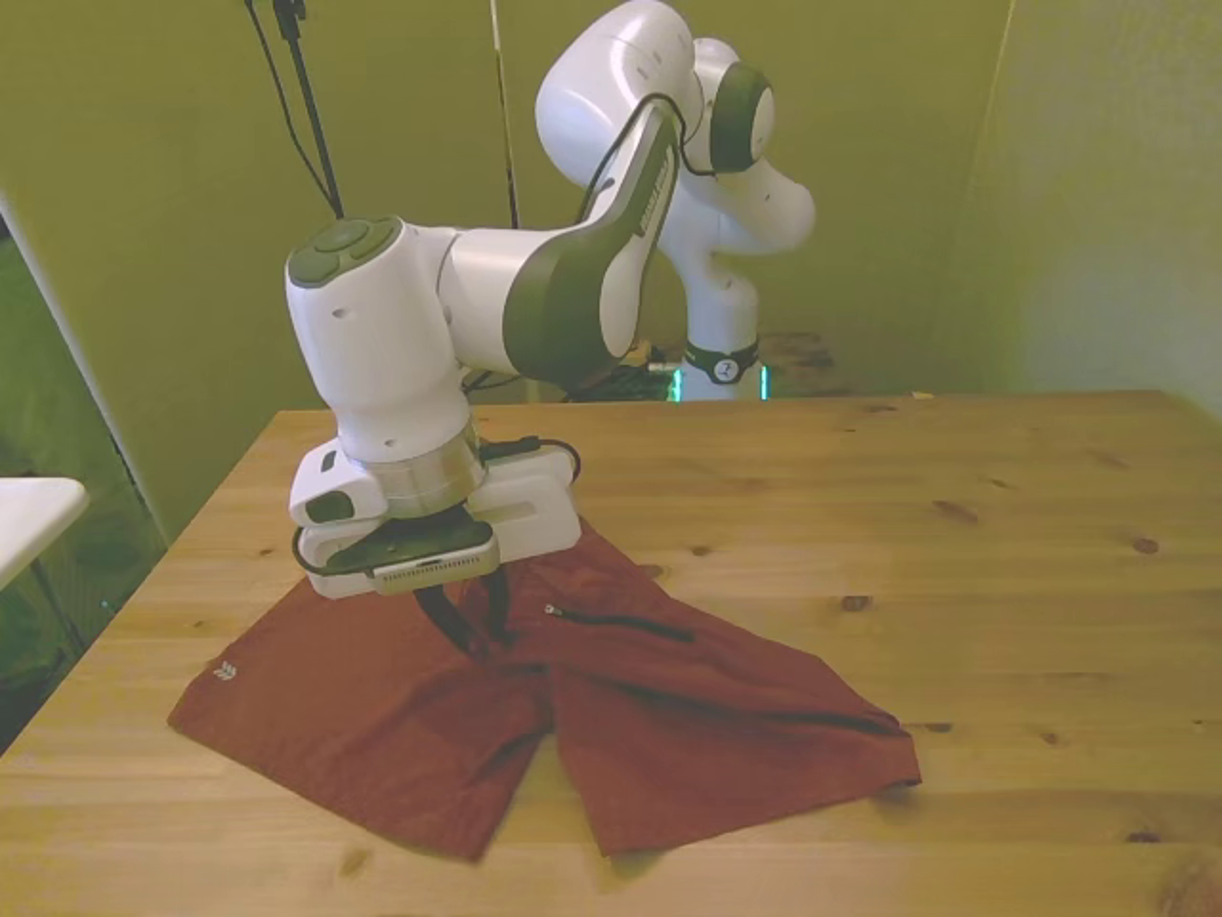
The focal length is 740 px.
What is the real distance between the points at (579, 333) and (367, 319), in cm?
12.1
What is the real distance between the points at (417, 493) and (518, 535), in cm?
9.4
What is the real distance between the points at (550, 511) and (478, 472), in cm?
6.2
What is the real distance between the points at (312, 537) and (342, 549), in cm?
2.7
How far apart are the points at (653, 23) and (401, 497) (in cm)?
45.5
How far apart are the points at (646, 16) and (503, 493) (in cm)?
42.9
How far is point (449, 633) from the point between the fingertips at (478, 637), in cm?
3.1
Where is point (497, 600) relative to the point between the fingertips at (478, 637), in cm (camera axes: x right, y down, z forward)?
2.1, -3.7, -3.5
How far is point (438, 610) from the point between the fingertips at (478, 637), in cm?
5.6
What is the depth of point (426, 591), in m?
0.569
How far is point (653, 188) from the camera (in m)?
0.528
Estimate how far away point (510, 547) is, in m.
0.549
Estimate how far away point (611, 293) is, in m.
0.453
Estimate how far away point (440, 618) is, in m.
0.588
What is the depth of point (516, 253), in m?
0.458
